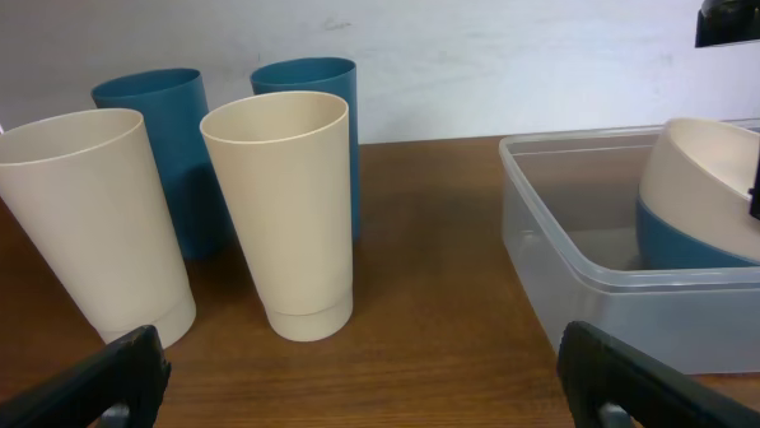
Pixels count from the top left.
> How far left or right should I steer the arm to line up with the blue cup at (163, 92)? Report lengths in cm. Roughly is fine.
left: 16 cm
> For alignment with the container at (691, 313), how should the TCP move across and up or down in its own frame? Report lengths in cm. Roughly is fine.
right: 18 cm, down: 8 cm
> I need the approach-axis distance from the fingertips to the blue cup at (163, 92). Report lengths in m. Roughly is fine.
0.26 m
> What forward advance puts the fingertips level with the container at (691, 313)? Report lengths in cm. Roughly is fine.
10 cm
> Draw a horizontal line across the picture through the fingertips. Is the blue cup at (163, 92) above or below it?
above
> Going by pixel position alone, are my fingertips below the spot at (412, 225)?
yes
